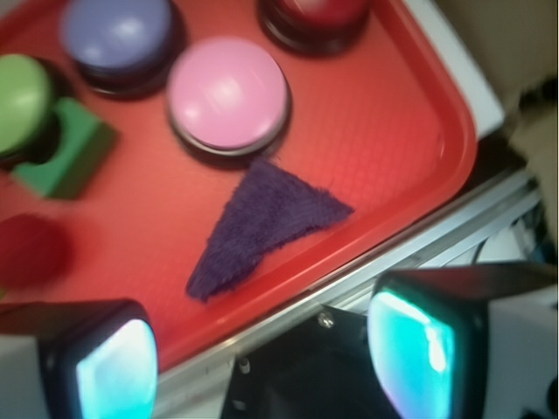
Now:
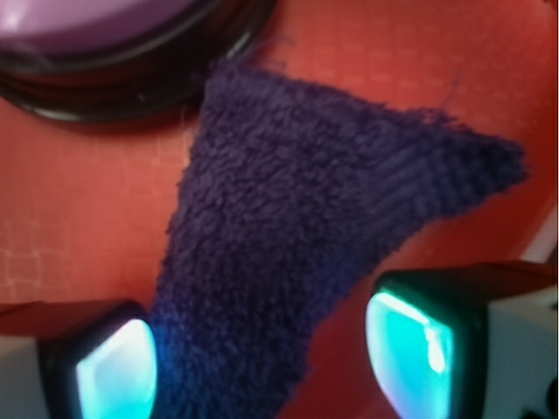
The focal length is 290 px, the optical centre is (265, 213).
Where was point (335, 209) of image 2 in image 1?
[280, 212]
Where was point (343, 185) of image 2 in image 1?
[285, 205]
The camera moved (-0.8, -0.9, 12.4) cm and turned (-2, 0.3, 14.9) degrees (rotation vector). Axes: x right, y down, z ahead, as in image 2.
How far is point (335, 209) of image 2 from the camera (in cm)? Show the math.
In image 1: (280, 212)
Lens distortion: small
Without the rotation = (280, 212) rotated by (2, -0.3, -14.9) degrees = (276, 198)
Disparity in x = 276 - 335 = -59 px
Pixels from centre = 276 - 265 = 11 px
Depth = (focal length * move right - pixels from centre * move ahead) / disparity = (290 * (-0.8) - 11 * 12.4) / (-59) = (-232 - 136.4) / (-59) = -368.4 / (-59) = 6.2 cm
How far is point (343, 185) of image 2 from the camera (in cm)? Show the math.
In image 1: (285, 205)
Lens distortion: small
Without the rotation = (285, 205) rotated by (2, -0.3, -14.9) degrees = (279, 190)
Disparity in x = 279 - 343 = -64 px
Pixels from centre = 279 - 265 = 14 px
Depth = (focal length * move right - pixels from centre * move ahead) / disparity = (290 * (-0.8) - 14 * 12.4) / (-64) = (-232 - 173.6) / (-64) = -405.6 / (-64) = 6.3 cm
